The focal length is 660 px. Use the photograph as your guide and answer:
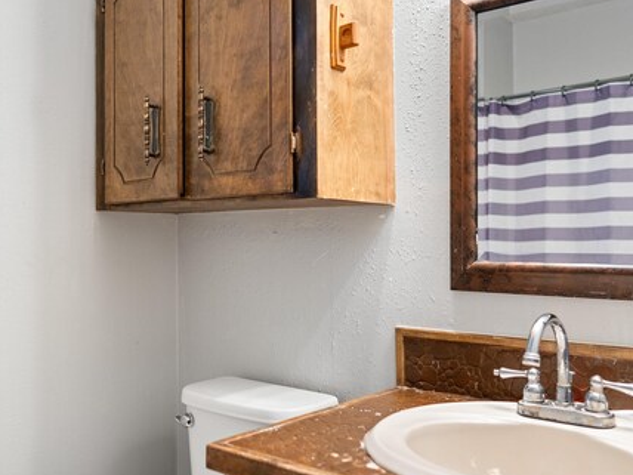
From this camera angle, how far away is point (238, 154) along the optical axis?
1.38 metres

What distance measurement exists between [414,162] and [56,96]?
36.0 inches

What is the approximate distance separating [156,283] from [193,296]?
0.11 m

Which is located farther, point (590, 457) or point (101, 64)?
point (101, 64)

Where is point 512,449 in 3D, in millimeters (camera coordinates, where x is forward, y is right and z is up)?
(1125, 334, -361)

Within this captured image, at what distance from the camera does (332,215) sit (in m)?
1.60

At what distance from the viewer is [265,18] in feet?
4.37

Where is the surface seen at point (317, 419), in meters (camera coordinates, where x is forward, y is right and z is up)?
(1.16, 0.00, -0.32)

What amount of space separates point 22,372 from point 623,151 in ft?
4.61

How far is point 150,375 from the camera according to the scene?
187cm

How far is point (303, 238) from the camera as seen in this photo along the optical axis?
166 centimetres

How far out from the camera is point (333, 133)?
4.29 ft

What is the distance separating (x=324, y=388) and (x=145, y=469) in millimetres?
643

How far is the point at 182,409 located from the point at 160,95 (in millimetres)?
944

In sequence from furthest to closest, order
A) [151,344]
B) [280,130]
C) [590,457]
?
[151,344], [280,130], [590,457]

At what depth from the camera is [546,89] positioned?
130 cm

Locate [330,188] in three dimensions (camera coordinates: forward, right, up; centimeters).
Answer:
(130, 3, 10)

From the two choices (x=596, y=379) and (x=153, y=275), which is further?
(x=153, y=275)

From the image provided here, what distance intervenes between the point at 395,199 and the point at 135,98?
26.8 inches

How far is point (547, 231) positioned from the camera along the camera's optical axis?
1.28 meters

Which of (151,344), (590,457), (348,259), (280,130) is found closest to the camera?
(590,457)

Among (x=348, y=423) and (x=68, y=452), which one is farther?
(x=68, y=452)

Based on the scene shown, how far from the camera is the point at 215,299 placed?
186 centimetres
